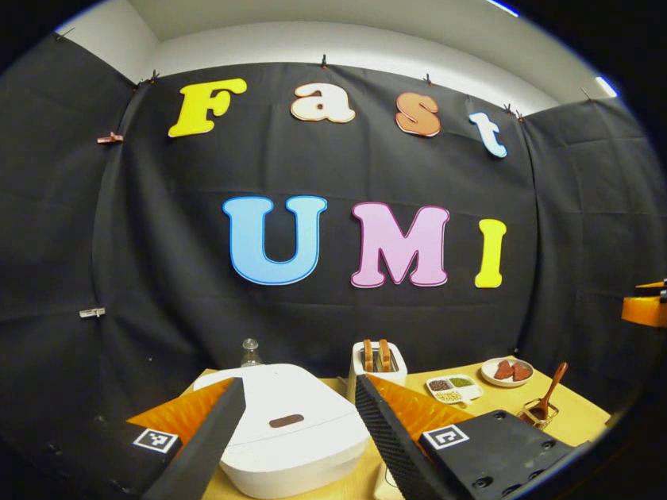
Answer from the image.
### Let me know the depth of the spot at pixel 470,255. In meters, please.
0.764 meters.

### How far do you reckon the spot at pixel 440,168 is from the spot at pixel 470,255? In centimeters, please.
Roughly 34.0 centimeters.

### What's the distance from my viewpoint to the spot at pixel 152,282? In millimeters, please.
Maybe 680 millimeters.

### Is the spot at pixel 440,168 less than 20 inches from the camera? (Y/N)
N

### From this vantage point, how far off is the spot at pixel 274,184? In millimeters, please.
Approximately 752 millimeters.

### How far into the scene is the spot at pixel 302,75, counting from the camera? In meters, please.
0.794 meters, roughly.

